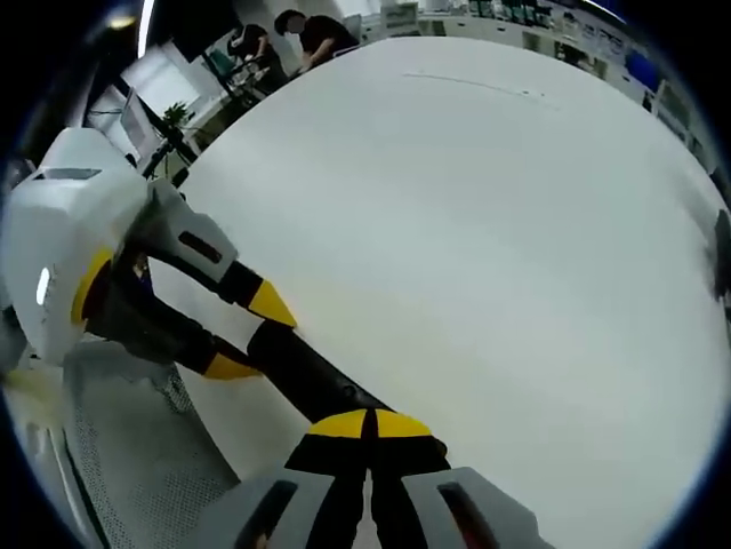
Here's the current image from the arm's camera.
viewer distance to the spot at pixel (508, 348): 0.128 m
viewer distance to the spot at pixel (251, 233): 0.234 m
viewer distance to the remote at (303, 368): 0.151 m
viewer distance to the spot at pixel (354, 320): 0.165 m
viewer distance to the spot at pixel (256, 334): 0.171 m
viewer distance to the spot at pixel (284, 235): 0.216 m
the spot at pixel (336, 277) z-depth: 0.182 m
the spot at pixel (251, 233) → the remote at (303, 368) length: 0.165 m
